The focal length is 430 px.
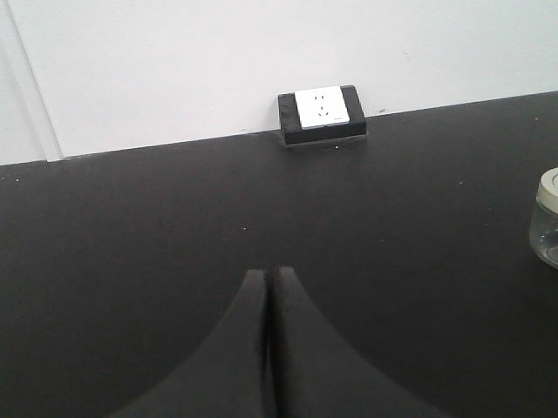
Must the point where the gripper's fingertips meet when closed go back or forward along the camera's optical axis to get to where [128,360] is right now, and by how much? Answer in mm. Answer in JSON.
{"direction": "forward", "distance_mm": 250}

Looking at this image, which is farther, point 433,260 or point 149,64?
point 149,64

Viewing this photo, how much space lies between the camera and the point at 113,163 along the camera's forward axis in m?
0.778

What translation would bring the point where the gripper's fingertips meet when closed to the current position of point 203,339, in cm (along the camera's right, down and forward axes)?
(-5.9, 10.4, 26.3)

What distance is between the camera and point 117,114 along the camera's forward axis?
2.650 feet

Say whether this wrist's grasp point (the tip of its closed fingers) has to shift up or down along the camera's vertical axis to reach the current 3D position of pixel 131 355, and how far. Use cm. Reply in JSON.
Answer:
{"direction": "down", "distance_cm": 11.5}

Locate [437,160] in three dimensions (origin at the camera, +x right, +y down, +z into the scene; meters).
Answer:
(0.250, -0.041, 0.647)

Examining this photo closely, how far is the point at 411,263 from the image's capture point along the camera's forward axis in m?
0.444

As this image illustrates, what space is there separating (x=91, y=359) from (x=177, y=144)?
520 millimetres

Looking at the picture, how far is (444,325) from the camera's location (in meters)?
0.368

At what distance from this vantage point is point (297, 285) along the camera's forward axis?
104mm

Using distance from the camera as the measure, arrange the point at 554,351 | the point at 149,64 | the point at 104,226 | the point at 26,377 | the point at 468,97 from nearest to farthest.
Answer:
the point at 554,351
the point at 26,377
the point at 104,226
the point at 149,64
the point at 468,97

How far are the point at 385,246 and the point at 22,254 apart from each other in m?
0.437

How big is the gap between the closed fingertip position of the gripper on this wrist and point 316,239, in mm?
385

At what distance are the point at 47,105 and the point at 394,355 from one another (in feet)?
2.362

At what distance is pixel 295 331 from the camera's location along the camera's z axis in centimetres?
8.4

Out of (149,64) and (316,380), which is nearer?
(316,380)

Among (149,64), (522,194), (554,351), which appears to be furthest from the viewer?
(149,64)

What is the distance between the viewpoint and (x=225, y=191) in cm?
63.7

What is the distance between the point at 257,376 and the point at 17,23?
81.9 centimetres

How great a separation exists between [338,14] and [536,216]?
499mm

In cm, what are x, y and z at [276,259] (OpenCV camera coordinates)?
(0.8, 7.9, 47.6)

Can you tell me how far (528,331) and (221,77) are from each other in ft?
2.041

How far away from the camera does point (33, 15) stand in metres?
0.709

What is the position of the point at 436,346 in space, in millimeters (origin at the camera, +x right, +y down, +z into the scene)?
(135, 128, 351)

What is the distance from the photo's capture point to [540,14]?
78.9 cm

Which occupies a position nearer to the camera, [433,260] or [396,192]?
[433,260]
